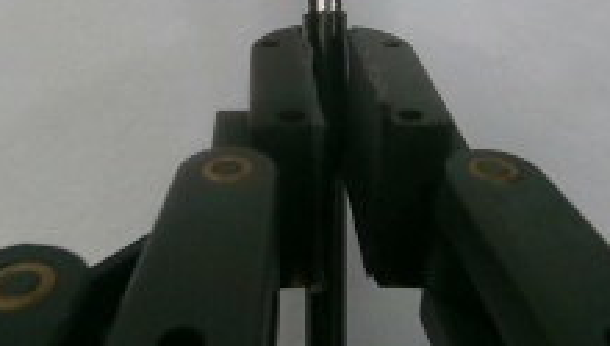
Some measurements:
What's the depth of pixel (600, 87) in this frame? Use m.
In this image, the depth of pixel (600, 87) is roughly 0.129 meters.

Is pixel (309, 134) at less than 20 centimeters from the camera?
Yes

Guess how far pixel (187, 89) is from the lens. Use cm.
Seen from the camera, pixel (187, 89) lies at a depth of 12.6 centimeters.

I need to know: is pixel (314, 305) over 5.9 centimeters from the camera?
Yes

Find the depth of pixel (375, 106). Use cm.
Along the camera's viewing axis, pixel (375, 106) is 9.0 centimeters out.

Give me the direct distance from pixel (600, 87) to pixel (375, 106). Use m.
A straight line from pixel (600, 87) to pixel (375, 106) would be 0.066 meters long.

